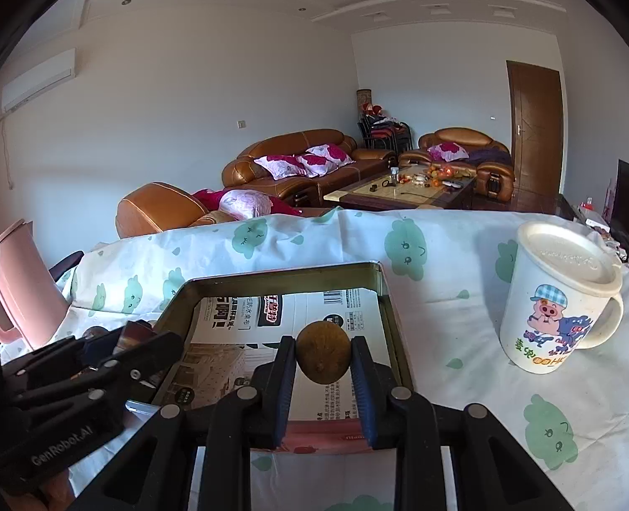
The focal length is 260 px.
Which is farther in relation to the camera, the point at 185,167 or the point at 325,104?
the point at 325,104

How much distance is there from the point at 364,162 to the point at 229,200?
85.06 inches

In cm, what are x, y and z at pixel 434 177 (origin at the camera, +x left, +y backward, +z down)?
(-90.9, -176.2, -61.7)

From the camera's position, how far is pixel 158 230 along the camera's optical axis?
1.042 metres

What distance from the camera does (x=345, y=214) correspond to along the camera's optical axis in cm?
29.2

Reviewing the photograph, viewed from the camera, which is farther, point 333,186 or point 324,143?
point 324,143

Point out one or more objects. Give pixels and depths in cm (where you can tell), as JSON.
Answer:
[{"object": "white cloth", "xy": [443, 258], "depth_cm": 23.9}, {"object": "small brown round fruit", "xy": [322, 357], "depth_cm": 10.3}, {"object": "pink kettle", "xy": [20, 291]}, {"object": "white lidded mug", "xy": [558, 308]}]

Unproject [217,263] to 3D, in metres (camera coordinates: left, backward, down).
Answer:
(0.115, -0.291, 0.009)

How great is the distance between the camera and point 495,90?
2.499 meters

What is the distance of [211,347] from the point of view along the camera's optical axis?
8.66 inches

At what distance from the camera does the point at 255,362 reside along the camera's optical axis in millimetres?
199

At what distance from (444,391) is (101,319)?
0.444m

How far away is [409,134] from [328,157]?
72.61 inches

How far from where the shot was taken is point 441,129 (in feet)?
10.567

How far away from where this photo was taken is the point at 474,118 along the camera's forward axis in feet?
9.666

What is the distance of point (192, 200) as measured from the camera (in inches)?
46.82

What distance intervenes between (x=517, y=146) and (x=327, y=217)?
4.179 meters

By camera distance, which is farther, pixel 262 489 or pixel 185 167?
pixel 185 167
